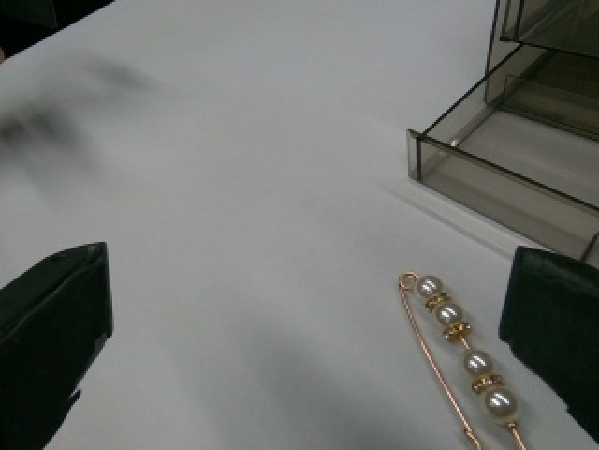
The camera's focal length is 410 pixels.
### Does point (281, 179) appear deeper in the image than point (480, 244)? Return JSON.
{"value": true}

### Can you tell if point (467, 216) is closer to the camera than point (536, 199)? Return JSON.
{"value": false}

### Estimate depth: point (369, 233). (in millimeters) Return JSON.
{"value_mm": 192}

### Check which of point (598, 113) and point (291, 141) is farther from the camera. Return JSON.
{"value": "point (291, 141)"}

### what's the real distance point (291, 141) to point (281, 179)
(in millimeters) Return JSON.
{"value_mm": 31}

